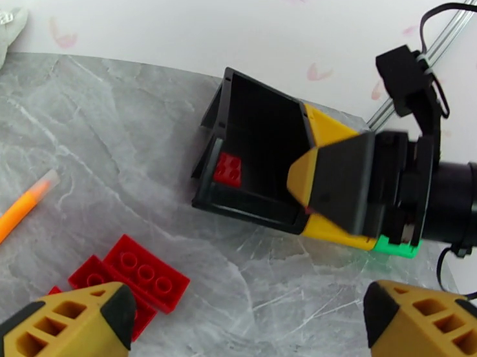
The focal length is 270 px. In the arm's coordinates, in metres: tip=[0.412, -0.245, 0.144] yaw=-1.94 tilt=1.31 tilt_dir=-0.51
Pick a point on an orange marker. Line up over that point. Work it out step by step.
Orange marker: at (36, 192)
Where the gripper would land: (170, 337)
Error right in the image ≈ -0.146 m
Error up in the image ≈ 0.080 m
Image right, in the arm's axes = (cos(yaw), sin(yaw)) = (cos(-1.94), sin(-1.94)) = (-0.361, -0.933)
Image up, in the arm's axes = (-sin(yaw), cos(yaw)) = (0.933, -0.361)
Move = error right * image right + error up * image up = -0.146 * (-0.361, -0.933) + 0.080 * (0.933, -0.361) = (0.127, 0.107) m
New position = tip + move = (0.412, -0.245) + (0.127, 0.107) = (0.539, -0.138) m
Length of the move = sqrt(0.127^2 + 0.107^2) = 0.166 m
Lined up already (within 0.02 m)? 0.166 >= 0.02, so no
